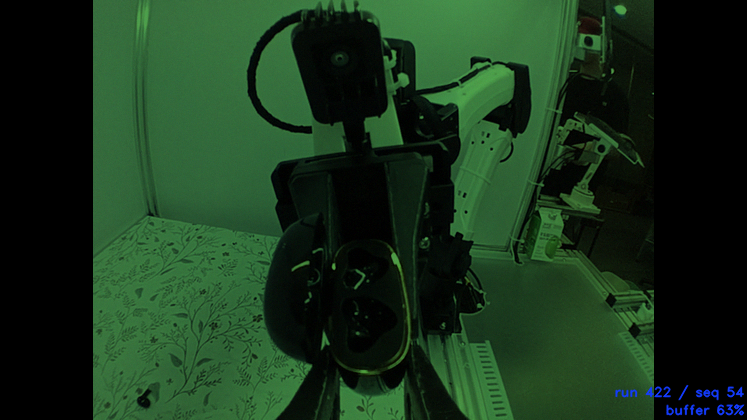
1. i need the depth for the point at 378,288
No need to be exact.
91 mm
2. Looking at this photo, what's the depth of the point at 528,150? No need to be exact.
636 mm
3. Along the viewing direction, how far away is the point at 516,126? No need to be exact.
420 mm
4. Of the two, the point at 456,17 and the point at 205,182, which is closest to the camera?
the point at 456,17
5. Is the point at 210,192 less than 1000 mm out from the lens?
yes
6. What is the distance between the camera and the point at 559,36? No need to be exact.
516 mm
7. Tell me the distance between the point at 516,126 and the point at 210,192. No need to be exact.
720 mm
